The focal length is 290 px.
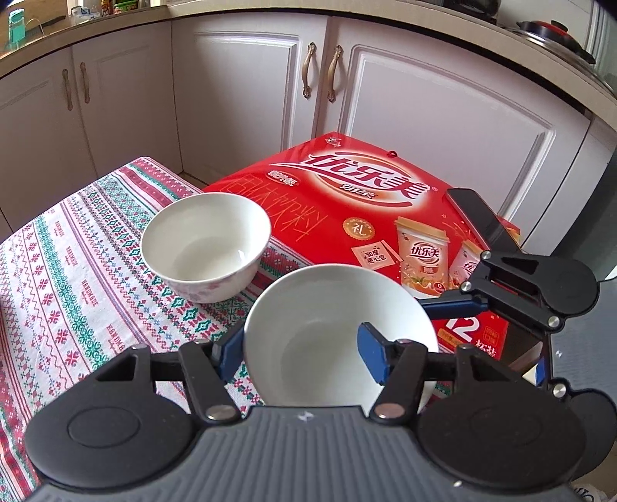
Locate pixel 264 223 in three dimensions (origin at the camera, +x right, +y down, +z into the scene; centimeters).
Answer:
(-3.5, -3.0, 24.1)

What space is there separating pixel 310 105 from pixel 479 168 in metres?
0.420

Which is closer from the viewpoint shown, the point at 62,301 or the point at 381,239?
the point at 62,301

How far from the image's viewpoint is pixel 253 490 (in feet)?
0.116

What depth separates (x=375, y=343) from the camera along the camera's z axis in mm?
122

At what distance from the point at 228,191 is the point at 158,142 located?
0.834 m

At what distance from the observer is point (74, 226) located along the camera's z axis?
282 millimetres

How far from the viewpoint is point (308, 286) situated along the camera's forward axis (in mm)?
178

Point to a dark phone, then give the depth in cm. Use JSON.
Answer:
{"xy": [478, 220], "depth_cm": 38.9}

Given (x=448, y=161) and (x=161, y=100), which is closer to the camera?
(x=448, y=161)

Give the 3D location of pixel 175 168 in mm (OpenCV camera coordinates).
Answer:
(-559, -391, 1106)

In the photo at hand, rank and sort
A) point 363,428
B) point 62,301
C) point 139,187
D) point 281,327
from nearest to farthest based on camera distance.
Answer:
point 363,428 < point 281,327 < point 62,301 < point 139,187

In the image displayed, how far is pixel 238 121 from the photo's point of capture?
80.2 cm

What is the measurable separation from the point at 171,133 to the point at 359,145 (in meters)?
0.842

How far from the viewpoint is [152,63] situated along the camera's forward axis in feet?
2.370

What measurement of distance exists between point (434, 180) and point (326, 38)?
1.295 feet

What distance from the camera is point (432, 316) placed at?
16.7 centimetres

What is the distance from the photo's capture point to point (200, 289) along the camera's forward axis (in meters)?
0.199
